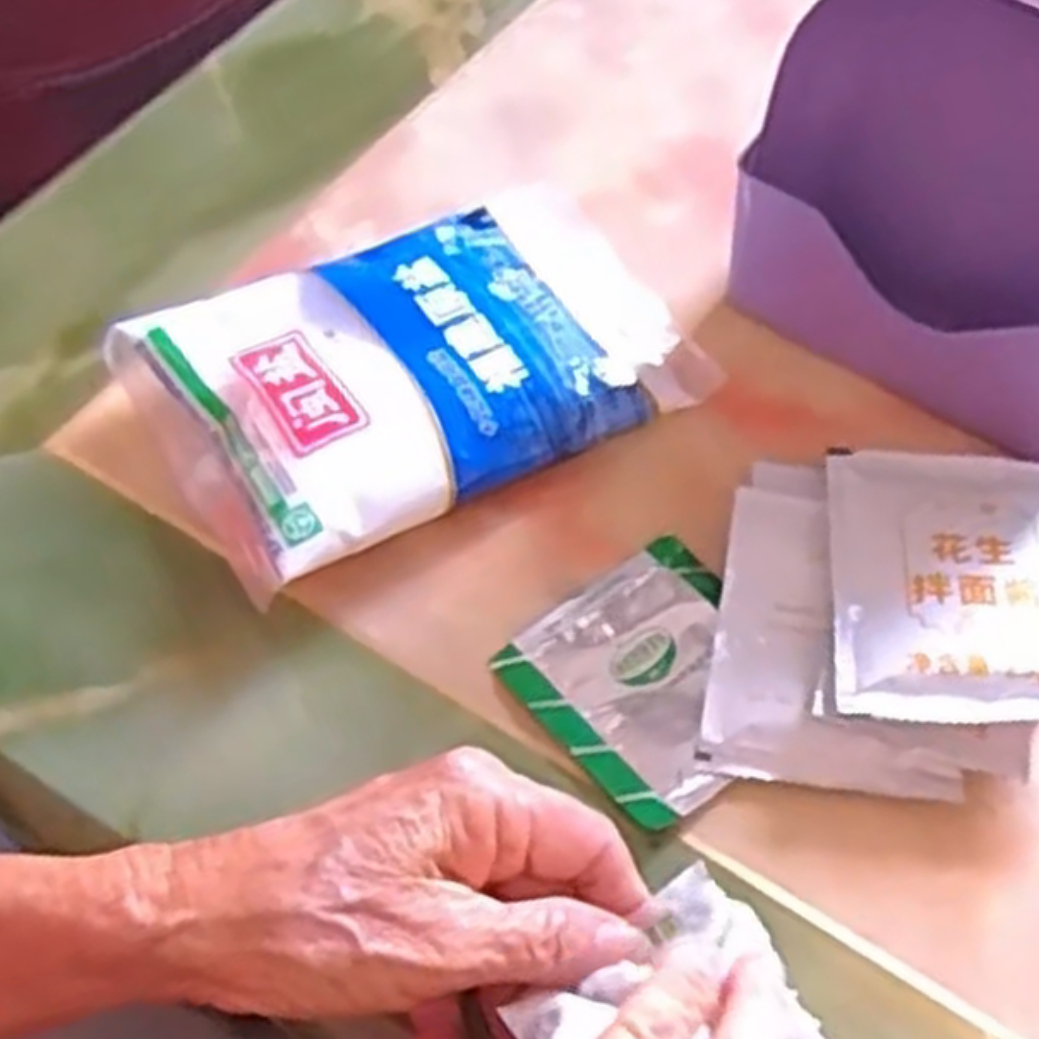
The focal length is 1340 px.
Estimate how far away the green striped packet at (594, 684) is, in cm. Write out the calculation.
Edge pixels: (569, 597), (725, 786)
Real size ≈ 7.5 cm
Size in pixels = sqrt((725 - 569)^2 + (786 - 597)^2) = 245 px
Depth = focal length * real size / size in pixels = 1340 * 7.5 / 245 = 41.0 cm
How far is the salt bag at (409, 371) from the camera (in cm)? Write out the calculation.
Edge pixels: (181, 489), (636, 277)
Real size ≈ 16.7 cm
Size in pixels = sqrt((636 - 181)^2 + (489 - 277)^2) = 502 px
Depth = focal length * real size / size in pixels = 1340 * 16.7 / 502 = 44.6 cm
